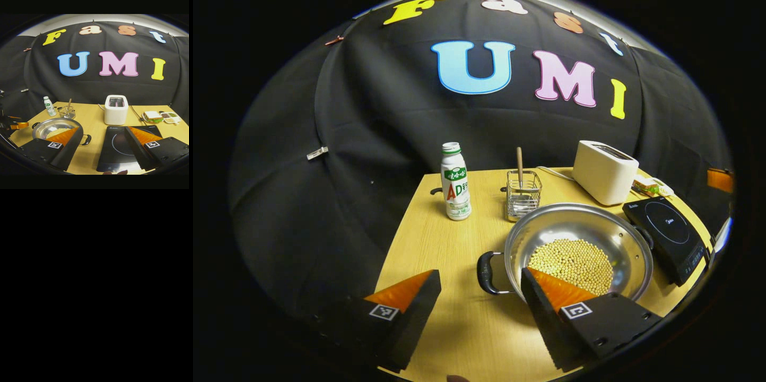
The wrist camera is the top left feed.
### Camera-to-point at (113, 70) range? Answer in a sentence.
The z-distance from the camera to the point at (113, 70) is 0.631m.

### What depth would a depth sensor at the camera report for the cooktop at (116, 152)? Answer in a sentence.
In camera coordinates, the cooktop at (116, 152) has a depth of 0.201m.

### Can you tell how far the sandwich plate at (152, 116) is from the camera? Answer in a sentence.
Seen from the camera, the sandwich plate at (152, 116) lies at a depth of 0.370m.

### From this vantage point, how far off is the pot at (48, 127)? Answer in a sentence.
The camera's distance to the pot at (48, 127) comes out to 0.339m.

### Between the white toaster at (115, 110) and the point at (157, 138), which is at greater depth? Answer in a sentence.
Depth comparison of the white toaster at (115, 110) and the point at (157, 138): the farther is the white toaster at (115, 110).

